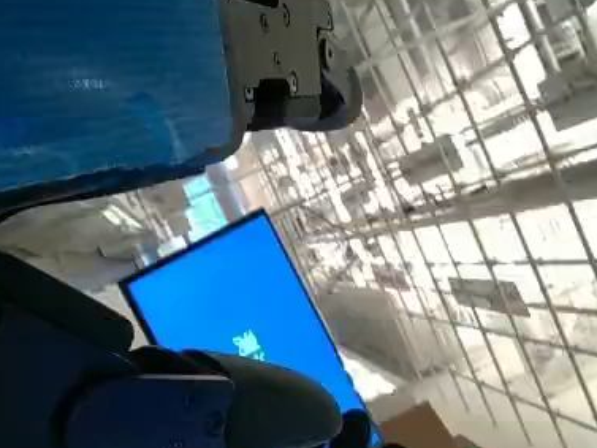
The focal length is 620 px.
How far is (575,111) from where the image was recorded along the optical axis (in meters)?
3.256

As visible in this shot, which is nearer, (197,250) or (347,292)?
(197,250)

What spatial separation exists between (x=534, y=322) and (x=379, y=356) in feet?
5.769

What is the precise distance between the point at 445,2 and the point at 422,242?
6.757 ft

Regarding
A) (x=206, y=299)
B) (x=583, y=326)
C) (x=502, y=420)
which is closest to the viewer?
(x=206, y=299)

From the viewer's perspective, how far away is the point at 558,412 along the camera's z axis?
172.62 inches

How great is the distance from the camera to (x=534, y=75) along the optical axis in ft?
11.526

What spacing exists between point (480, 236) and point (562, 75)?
1.644 meters

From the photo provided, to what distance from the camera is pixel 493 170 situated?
13.508 feet

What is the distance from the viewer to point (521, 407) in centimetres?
480.0

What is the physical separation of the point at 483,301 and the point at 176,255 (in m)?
4.047

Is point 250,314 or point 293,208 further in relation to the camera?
point 293,208

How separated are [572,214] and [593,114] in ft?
2.106

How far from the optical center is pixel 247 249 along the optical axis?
1.325m

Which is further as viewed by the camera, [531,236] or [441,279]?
[441,279]

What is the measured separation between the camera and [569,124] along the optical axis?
3.334 meters

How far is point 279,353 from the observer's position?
51.16 inches

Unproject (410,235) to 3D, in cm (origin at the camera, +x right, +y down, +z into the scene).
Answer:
(96.5, 10.4, 551.1)

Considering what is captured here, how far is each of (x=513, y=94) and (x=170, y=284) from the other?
3.001 metres

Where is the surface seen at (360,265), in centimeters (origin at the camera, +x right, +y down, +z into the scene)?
(57.9, 39.9, 599.6)

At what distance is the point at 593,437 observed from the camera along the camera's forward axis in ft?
13.476

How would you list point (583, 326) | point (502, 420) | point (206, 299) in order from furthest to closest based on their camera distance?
point (502, 420), point (583, 326), point (206, 299)

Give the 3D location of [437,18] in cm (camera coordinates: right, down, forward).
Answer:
(89.1, -132.4, 421.3)
